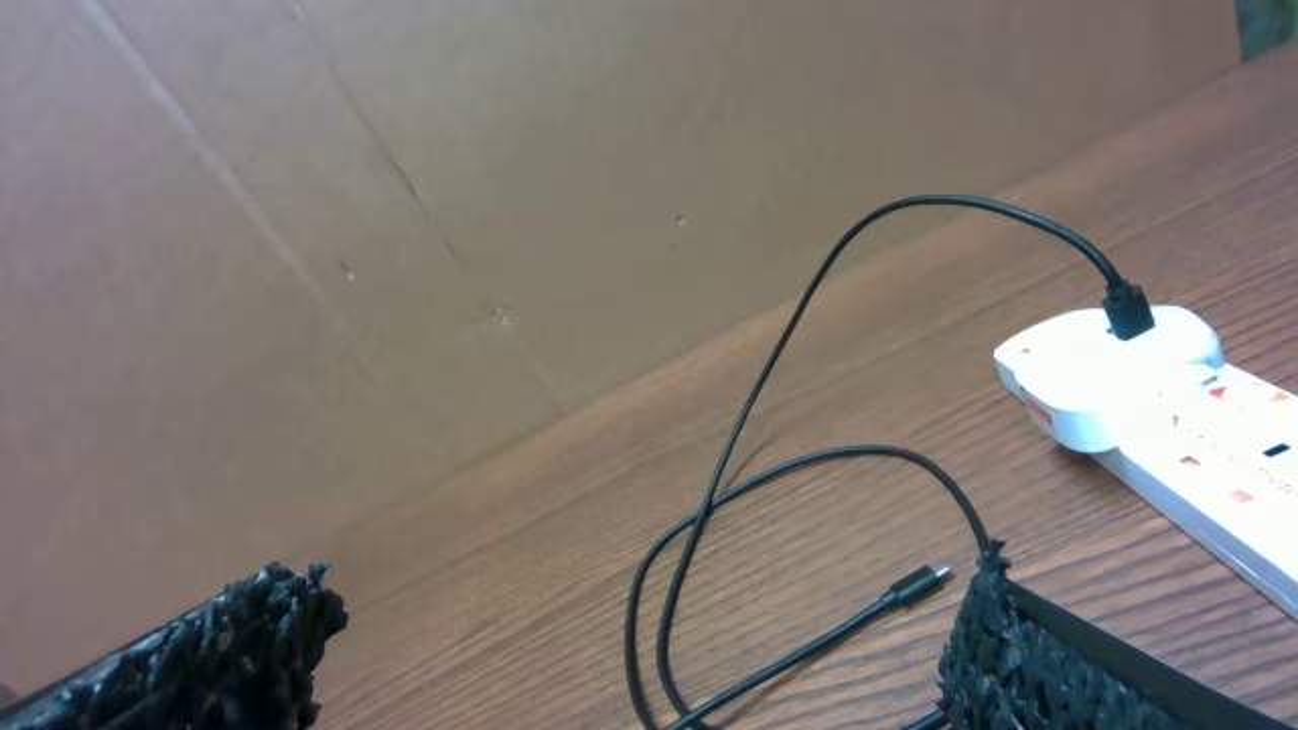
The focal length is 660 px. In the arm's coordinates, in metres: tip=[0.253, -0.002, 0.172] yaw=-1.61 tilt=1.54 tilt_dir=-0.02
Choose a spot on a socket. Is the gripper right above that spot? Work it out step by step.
Socket: pixel (1167, 416)
Spot straight below the gripper: below the image
Offset right in the image ≈ 0.154 m
Offset up in the image ≈ 0.161 m
Image right, in the arm's axes = (cos(yaw), sin(yaw)) = (cos(-1.61), sin(-1.61)) = (-0.039, -0.999)
Image up, in the arm's axes = (-sin(yaw), cos(yaw)) = (0.999, -0.039)
Move = offset right × image right + offset up × image up = 0.154 × (-0.039, -0.999) + 0.161 × (0.999, -0.039) = (0.155, -0.160) m
New position = tip + move = (0.253, -0.002) + (0.155, -0.160) = (0.408, -0.162) m
Distance to move = √(0.155² + (-0.160)²) = 0.223 m
Lined up (within 0.02 m)? 0.223 ≥ 0.02, so no
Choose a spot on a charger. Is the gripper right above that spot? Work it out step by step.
Charger: pixel (1088, 374)
Spot straight below the gripper: below the image
Offset right in the image ≈ 0.136 m
Offset up in the image ≈ 0.176 m
Image right, in the arm's axes = (cos(yaw), sin(yaw)) = (cos(-1.61), sin(-1.61)) = (-0.039, -0.999)
Image up, in the arm's axes = (-sin(yaw), cos(yaw)) = (0.999, -0.039)
Move = offset right × image right + offset up × image up = 0.136 × (-0.039, -0.999) + 0.176 × (0.999, -0.039) = (0.171, -0.143) m
New position = tip + move = (0.253, -0.002) + (0.171, -0.143) = (0.424, -0.145) m
Distance to move = √(0.171² + (-0.143)²) = 0.223 m
Lined up (within 0.02 m)? 0.223 ≥ 0.02, so no
